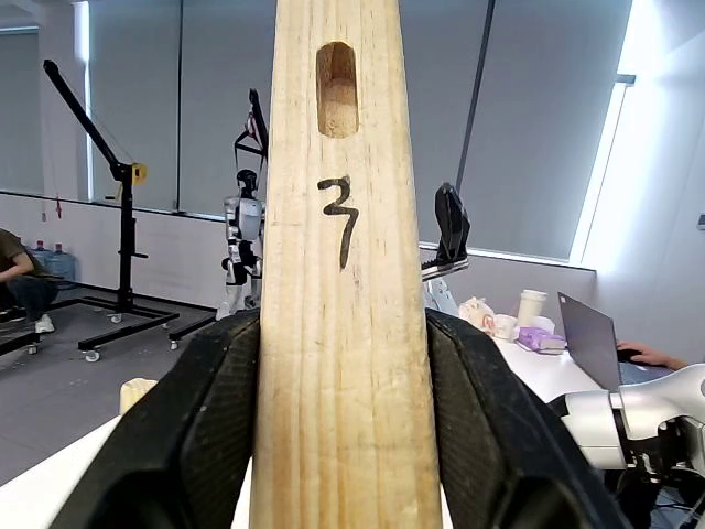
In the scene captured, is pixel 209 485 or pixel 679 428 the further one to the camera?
pixel 679 428

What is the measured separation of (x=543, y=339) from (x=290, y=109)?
1.184 m

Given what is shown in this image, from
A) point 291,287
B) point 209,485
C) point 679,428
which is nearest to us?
point 209,485

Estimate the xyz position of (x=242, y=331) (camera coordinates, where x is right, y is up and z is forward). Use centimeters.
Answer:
(-2.5, -1.0, 7.6)

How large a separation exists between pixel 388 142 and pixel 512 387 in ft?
0.221

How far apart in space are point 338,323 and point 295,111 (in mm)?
61

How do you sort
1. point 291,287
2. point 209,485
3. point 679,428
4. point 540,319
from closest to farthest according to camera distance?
point 209,485 < point 291,287 < point 679,428 < point 540,319

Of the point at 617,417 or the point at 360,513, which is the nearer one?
the point at 360,513

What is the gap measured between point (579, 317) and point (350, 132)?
3.485ft

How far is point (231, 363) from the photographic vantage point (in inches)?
2.74

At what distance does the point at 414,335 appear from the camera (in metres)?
0.078

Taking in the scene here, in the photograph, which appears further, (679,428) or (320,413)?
(679,428)

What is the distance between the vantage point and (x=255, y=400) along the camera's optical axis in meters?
0.078

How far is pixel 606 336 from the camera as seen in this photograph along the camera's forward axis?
0.819 m

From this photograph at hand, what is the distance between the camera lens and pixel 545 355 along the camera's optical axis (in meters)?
1.064

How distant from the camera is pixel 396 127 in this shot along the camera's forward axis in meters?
0.091

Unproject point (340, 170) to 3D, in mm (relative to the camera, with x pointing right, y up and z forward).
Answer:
(-3, 31, 88)

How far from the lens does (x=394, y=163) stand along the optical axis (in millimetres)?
89

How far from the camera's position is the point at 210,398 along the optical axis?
0.061 metres

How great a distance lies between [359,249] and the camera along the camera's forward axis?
0.083 metres

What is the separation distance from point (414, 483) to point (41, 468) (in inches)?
24.68

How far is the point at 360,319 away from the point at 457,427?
3.1 cm

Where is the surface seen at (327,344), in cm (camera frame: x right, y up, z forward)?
(-0.6, -1.3, 7.7)
